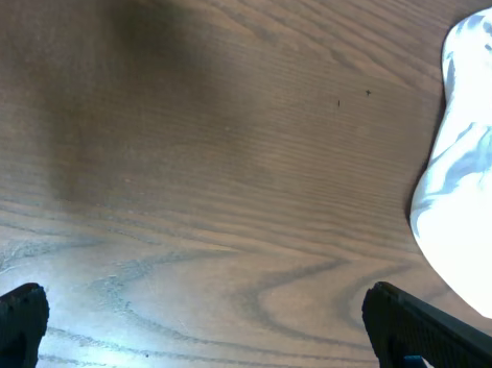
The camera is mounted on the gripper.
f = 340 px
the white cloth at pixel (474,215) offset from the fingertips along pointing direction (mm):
237
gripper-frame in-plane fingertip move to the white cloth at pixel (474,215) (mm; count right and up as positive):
(+286, -119)
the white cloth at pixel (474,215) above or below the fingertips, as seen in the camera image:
above
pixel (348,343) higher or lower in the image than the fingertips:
lower
